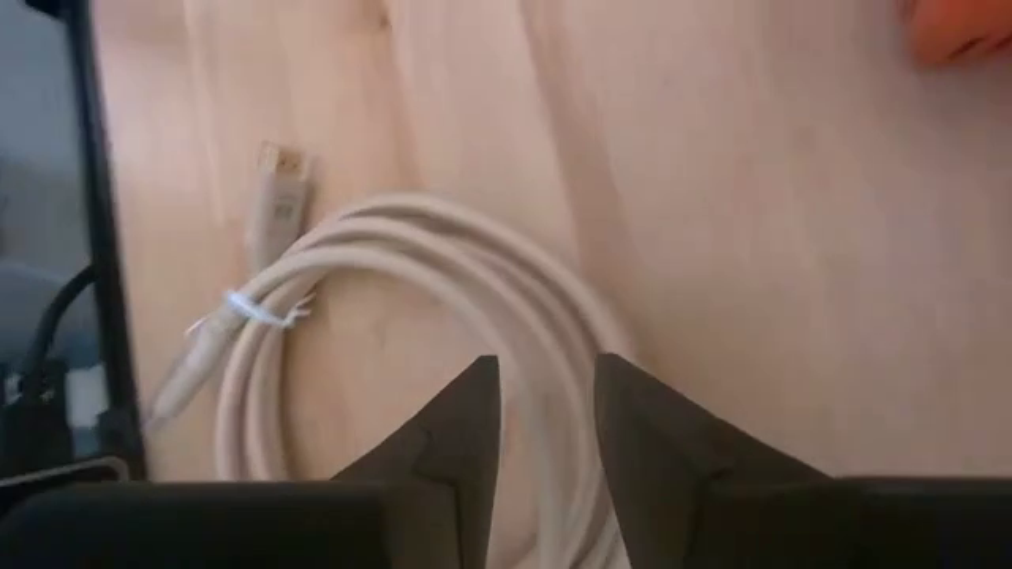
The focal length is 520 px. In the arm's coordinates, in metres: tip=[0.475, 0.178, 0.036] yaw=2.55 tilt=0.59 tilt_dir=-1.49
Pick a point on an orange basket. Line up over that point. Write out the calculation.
Orange basket: pixel (957, 29)
Going straight down, the gripper lands at: (593, 365)
Offset right in the picture ≈ 0.082 m
Offset up in the picture ≈ 0.073 m
Picture right, in the arm's axes = (cos(yaw), sin(yaw)) = (cos(2.55), sin(2.55)) = (-0.830, 0.558)
Picture up, in the arm's axes = (-sin(yaw), cos(yaw)) = (-0.558, -0.830)
Move = offset right * picture right + offset up * picture up = 0.082 * (-0.830, 0.558) + 0.073 * (-0.558, -0.830) = (-0.109, -0.015) m
New position = tip + move = (0.475, 0.178) + (-0.109, -0.015) = (0.366, 0.163) m
Distance to move = sqrt((-0.109)^2 + (-0.015)^2) = 0.110 m
Lined up to begin with (within 0.02 m)? 0.110 >= 0.02, so no
